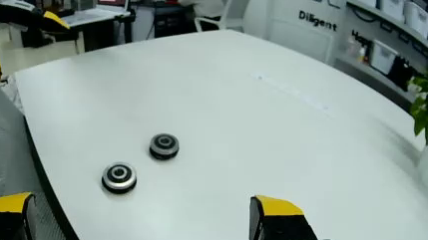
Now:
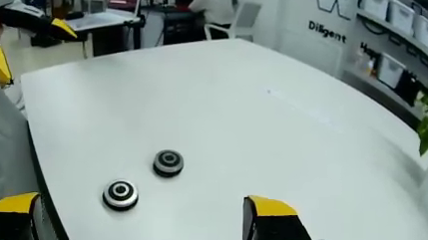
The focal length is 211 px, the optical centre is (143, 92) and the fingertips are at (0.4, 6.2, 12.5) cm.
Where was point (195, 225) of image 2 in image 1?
[193, 206]
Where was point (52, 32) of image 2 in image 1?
[44, 27]
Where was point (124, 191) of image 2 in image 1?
[122, 174]
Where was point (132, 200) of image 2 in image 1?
[130, 182]
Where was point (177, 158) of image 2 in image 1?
[172, 141]
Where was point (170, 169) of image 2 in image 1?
[166, 152]
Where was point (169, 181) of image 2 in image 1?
[165, 164]
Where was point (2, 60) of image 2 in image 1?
out of view
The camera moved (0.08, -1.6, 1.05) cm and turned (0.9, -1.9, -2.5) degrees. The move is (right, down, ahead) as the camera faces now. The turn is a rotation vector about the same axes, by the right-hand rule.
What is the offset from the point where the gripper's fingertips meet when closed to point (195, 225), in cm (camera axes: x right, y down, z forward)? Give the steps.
In image 1: (193, 206)
Lens distortion: too large to triangulate
Depth: about 20.9 cm
Right of the camera: about 6.1 cm
Down from the camera: about 15.8 cm
Offset = (right, down, depth) - fingertips = (6.1, 15.8, 20.9) - (0.4, 6.2, 12.5) = (5.7, 9.6, 8.4) cm
Would the fingertips close on that exact spot? no
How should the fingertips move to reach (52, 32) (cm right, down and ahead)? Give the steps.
In image 1: (44, 27)
Lens distortion: too large to triangulate
Depth: about 27.4 cm
Right of the camera: about -13.1 cm
Down from the camera: about -8.6 cm
Offset = (right, down, depth) - fingertips = (-13.1, -8.6, 27.4) - (0.4, 6.2, 12.5) = (-13.5, -14.8, 14.9) cm
Would the fingertips close on that exact spot? no
